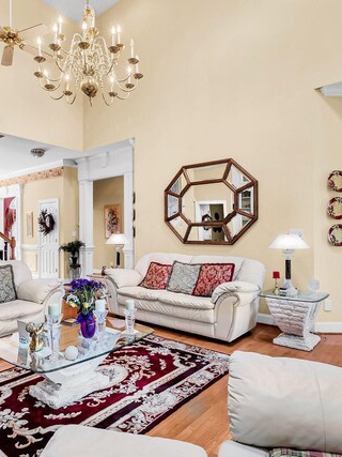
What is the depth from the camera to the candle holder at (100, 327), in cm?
261.6
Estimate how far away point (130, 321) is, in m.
2.758
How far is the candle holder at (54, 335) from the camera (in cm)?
241.4
